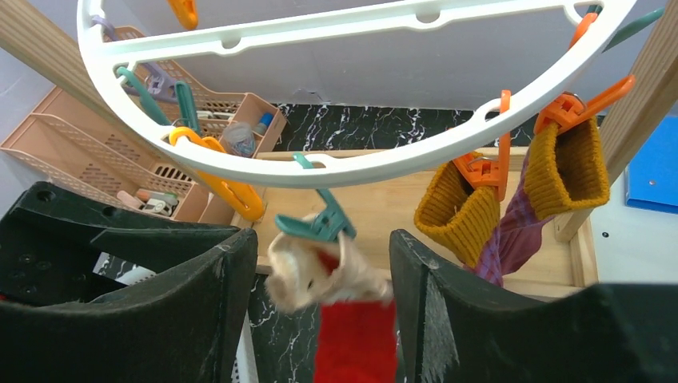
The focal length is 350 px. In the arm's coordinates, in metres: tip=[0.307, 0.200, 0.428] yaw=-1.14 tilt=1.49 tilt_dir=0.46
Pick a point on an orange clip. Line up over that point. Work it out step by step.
Orange clip: pixel (484, 171)
Where the gripper would land: (429, 369)
Offset right in the picture ≈ 0.080 m
Offset up in the picture ≈ 0.055 m
Picture right, in the arm's axes = (cos(yaw), sin(yaw)) = (cos(-1.14), sin(-1.14)) = (0.418, -0.909)
Picture up, in the arm's axes = (-sin(yaw), cos(yaw)) = (0.909, 0.418)
Move = offset right × picture right + offset up × picture up = 0.080 × (0.418, -0.909) + 0.055 × (0.909, 0.418) = (0.083, -0.050) m
Goal = tip + move = (0.307, 0.200) + (0.083, -0.050) = (0.390, 0.150) m
Length of the move = √(0.083² + (-0.050)²) = 0.097 m
Lined up before moving (within 0.02 m)? 0.097 ≥ 0.02, so no
